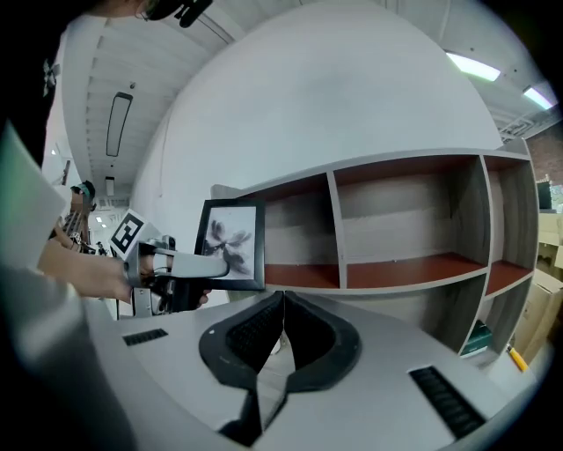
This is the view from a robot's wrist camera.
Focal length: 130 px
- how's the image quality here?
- a bit soft, with fisheye distortion and dark corners
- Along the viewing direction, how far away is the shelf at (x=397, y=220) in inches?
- Around 10.3 inches
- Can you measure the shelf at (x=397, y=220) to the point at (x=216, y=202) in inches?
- Around 15.7 inches
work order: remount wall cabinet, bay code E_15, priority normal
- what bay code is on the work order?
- the bay code on the work order is E_15.
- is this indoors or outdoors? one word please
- indoors
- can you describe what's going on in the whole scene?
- a wide-angle view past black gripper fingers shows a grey shelving unit with reddish-brown shelf surfaces against a white wall. on the left, someone's arm and a second gripper device with a black and white square marker are next to a dark-framed picture of a flower. there are cardboard boxes off to the right and ceiling lights overhead.
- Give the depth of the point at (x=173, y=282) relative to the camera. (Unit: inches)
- Around 6.5 inches
